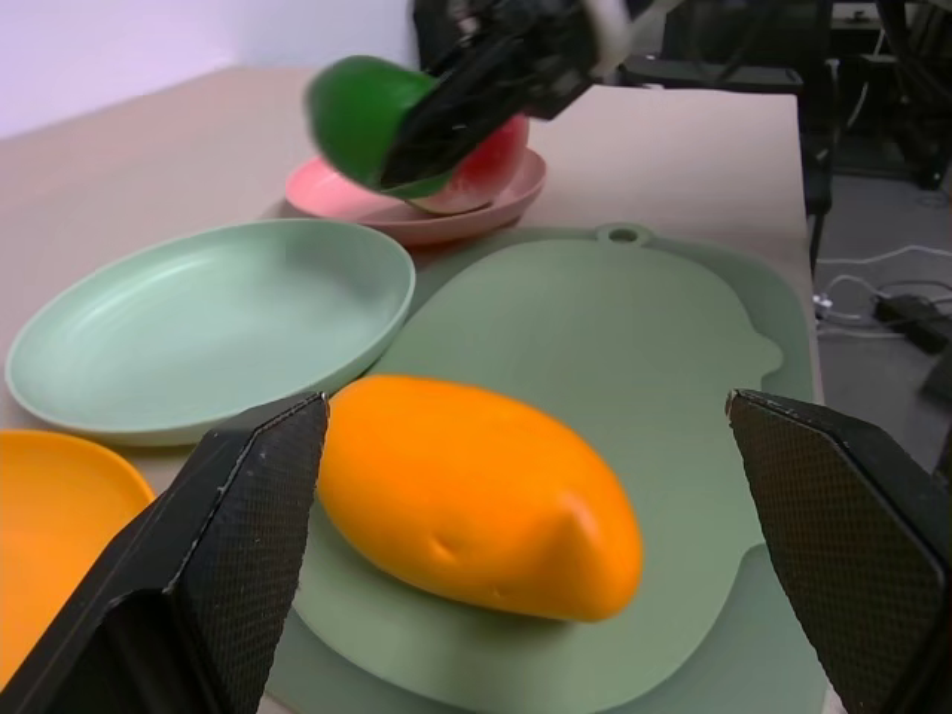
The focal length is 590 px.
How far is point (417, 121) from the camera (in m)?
0.233
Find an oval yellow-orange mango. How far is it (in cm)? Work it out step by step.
Location: (461, 490)
Endpoints: (462, 601), (503, 397)
Apparent size = sqrt((503 - 462)**2 + (601 - 397)**2) = 208 px
Real size ~ 5.6 cm
Distance = focal length * real size / apparent size = 590 * 5.6 / 208 = 15.9 cm
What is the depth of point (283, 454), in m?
0.081
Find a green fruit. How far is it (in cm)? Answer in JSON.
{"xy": [359, 100], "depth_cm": 24.0}
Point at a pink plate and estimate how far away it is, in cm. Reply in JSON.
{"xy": [319, 192], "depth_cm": 41.9}
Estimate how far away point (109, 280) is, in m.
0.340
